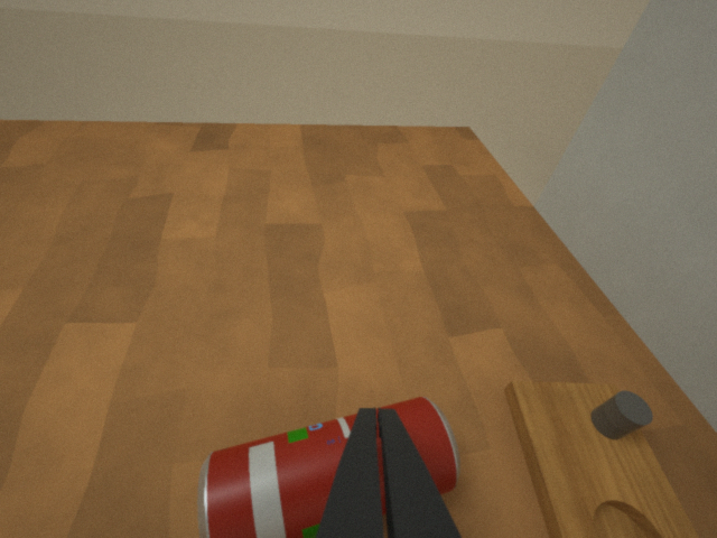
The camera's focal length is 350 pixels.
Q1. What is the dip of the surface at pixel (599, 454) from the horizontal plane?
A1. roughly 0°

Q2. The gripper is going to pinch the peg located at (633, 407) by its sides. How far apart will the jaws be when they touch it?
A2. roughly 2.2 centimeters

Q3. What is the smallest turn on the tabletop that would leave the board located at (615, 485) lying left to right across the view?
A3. roughly 89°

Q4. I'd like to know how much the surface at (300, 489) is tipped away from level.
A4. roughly 19°

